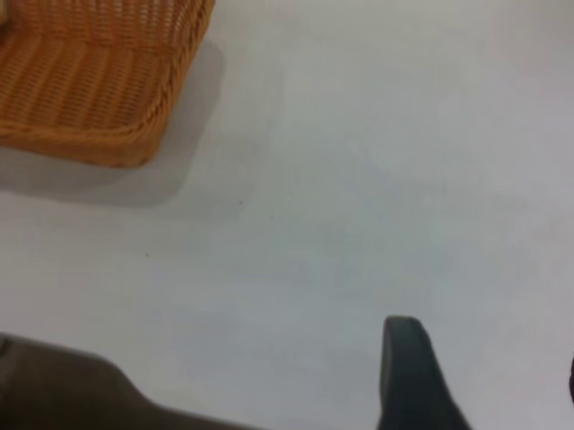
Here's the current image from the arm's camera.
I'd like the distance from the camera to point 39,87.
511 millimetres

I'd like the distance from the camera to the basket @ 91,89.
513 millimetres

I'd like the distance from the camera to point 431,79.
556 millimetres

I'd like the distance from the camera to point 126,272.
440 millimetres

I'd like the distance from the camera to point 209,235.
460 millimetres

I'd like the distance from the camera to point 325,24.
580 millimetres

